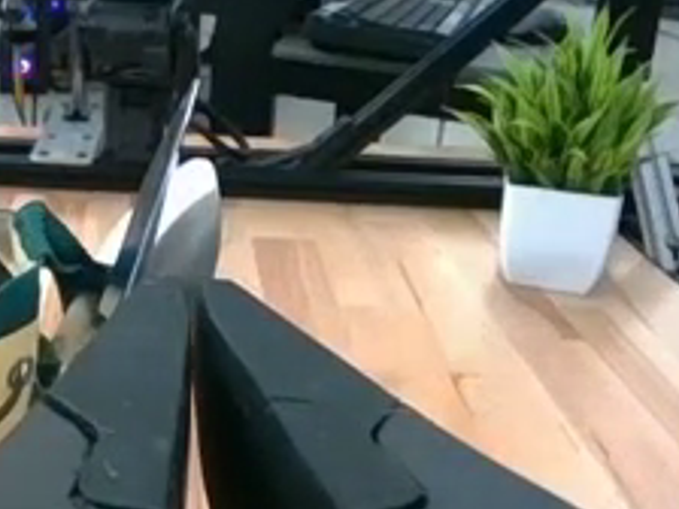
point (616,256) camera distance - 57 cm
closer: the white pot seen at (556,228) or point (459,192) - The white pot seen at (556,228)
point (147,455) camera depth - 7 cm
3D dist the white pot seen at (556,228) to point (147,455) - 48 cm
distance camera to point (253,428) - 8 cm
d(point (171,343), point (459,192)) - 54 cm
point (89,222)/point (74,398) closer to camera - Point (74,398)
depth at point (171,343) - 9 cm
